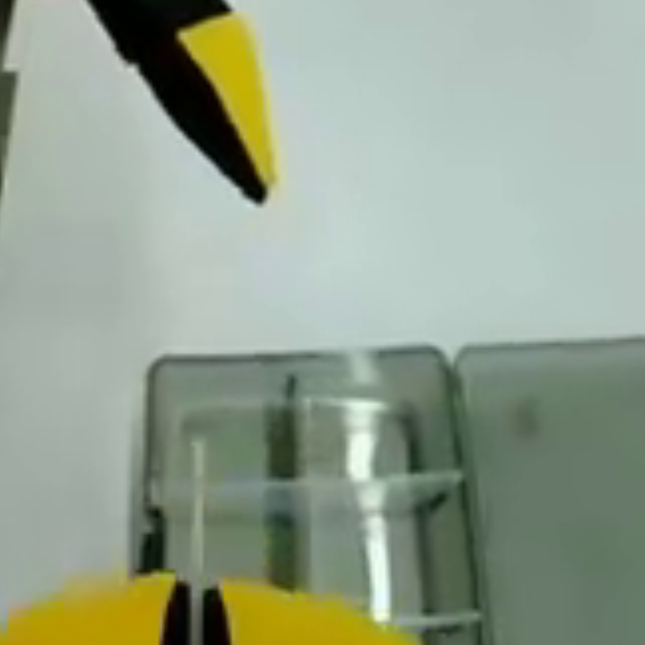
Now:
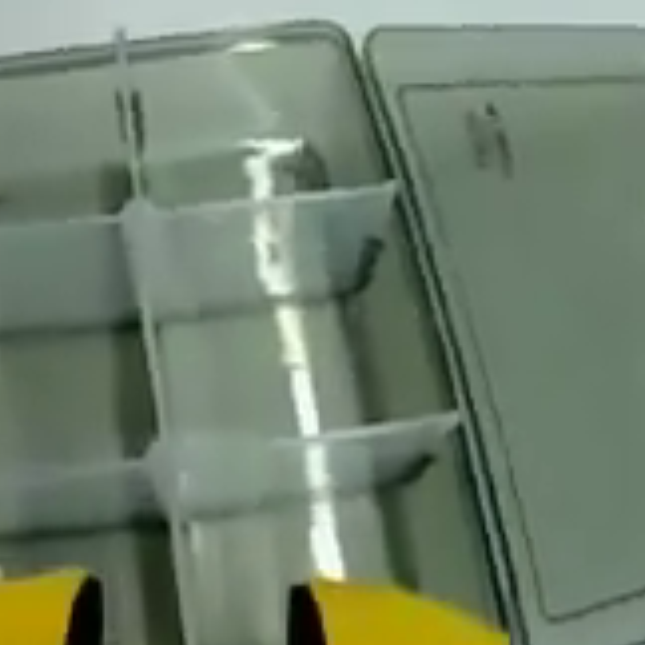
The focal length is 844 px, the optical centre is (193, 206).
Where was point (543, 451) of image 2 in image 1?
[530, 632]
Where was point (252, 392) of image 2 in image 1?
[357, 575]
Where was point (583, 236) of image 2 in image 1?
[579, 494]
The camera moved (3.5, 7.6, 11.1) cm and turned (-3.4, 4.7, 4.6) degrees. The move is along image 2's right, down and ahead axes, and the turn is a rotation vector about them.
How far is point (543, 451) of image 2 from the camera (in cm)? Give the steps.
Match in image 1: (530, 632)
Lens distortion: too large to triangulate
Depth by eye ≈ 17.0 cm
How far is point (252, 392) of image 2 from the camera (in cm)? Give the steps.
Match in image 1: (357, 575)
Lens distortion: too large to triangulate
Depth by eye ≈ 20.7 cm
